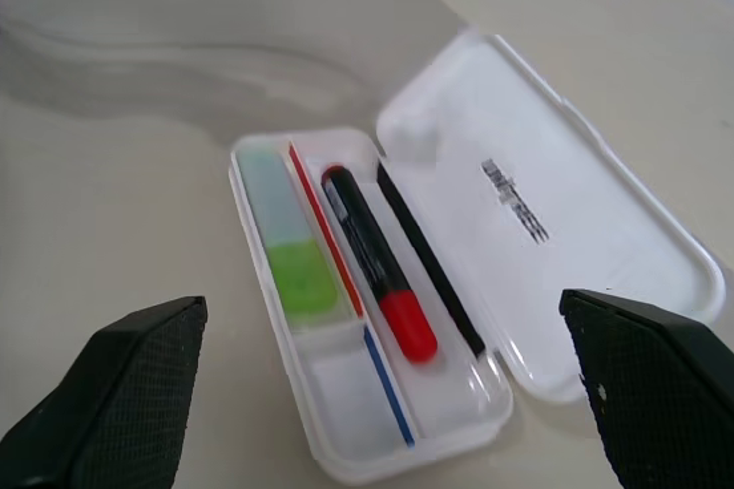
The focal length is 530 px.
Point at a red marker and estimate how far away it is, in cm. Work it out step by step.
Location: (387, 282)
Opposite edges: (364, 271), (393, 256)
Size in the image = √((393 - 364)² + (271 - 256)²) = 33 px
True size ≈ 1.6 cm
Distance from the camera = focal length · true size / size in the image = 530 · 1.6 / 33 = 25.7 cm
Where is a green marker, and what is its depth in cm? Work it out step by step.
Location: (302, 274)
Opposite edges: (262, 241), (309, 226)
Size in the image = √((309 - 262)² + (241 - 226)²) = 49 px
True size ≈ 2.5 cm
Distance from the camera = focal length · true size / size in the image = 530 · 2.5 / 49 = 27.0 cm
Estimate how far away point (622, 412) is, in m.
0.080
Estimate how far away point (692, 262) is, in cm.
18.9
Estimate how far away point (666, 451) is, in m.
0.069
